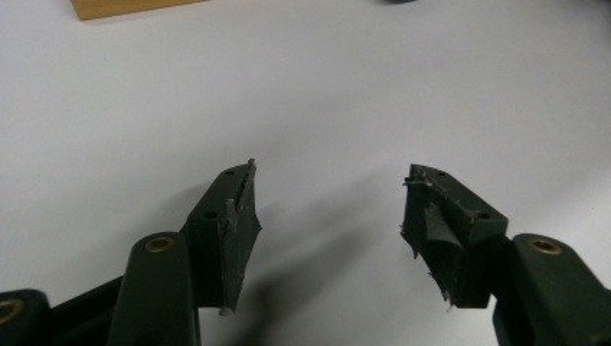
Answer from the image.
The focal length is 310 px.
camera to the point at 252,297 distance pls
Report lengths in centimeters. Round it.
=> 11 cm.
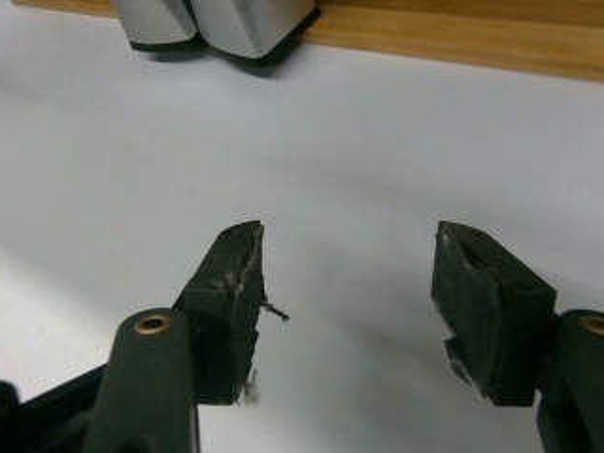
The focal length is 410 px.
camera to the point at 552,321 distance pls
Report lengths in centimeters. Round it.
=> 7 cm.
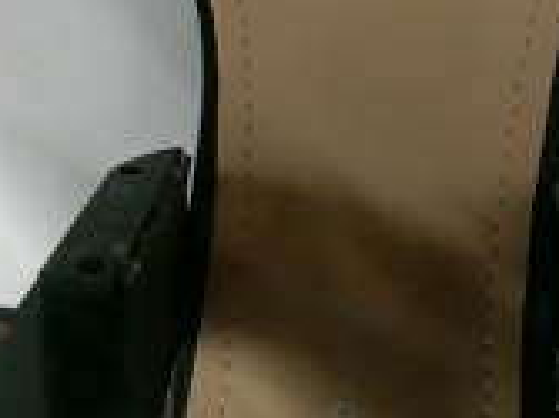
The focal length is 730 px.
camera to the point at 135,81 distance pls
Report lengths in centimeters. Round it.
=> 13 cm.
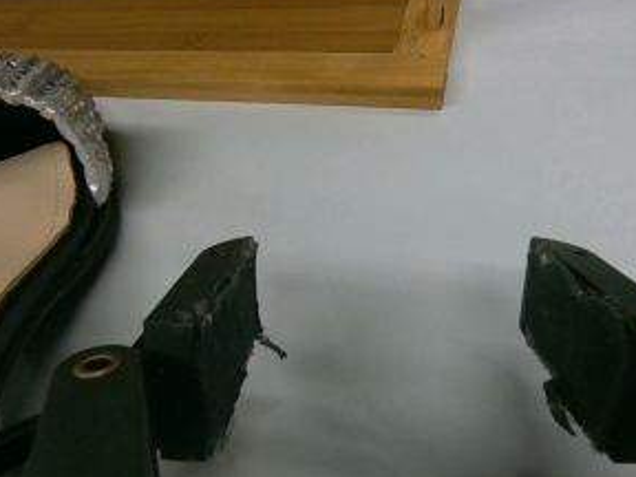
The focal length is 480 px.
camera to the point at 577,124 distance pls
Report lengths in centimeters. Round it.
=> 15 cm.
